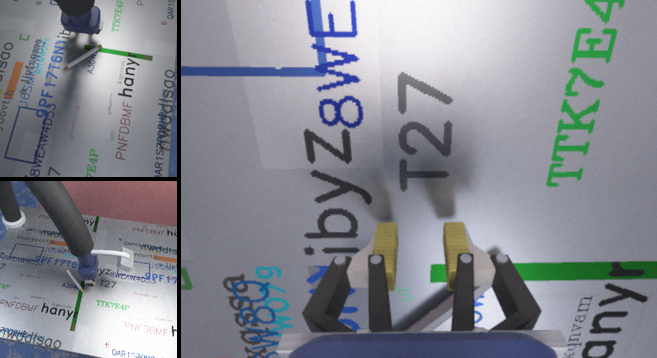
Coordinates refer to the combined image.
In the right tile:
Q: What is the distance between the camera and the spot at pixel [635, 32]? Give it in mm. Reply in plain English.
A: The spot at pixel [635, 32] sits 115 millimeters from the camera.
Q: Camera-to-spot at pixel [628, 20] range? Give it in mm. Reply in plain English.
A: The spot at pixel [628, 20] has a depth from the camera of 113 millimeters.
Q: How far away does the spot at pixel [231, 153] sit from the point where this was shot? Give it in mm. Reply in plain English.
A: The distance between the lens and the spot at pixel [231, 153] is 129 millimeters.
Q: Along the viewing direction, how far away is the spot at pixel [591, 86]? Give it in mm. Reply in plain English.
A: The range from the camera to the spot at pixel [591, 86] is 123 millimeters.
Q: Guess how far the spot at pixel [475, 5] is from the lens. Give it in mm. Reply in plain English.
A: The spot at pixel [475, 5] appears at a camera distance of 109 millimeters.
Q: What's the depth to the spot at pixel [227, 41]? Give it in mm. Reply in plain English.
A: Relative to the camera, the spot at pixel [227, 41] sits at a depth of 111 millimeters.
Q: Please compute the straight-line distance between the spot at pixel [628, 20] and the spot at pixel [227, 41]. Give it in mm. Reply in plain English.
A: The distance from the spot at pixel [628, 20] to the spot at pixel [227, 41] is 167 millimeters.
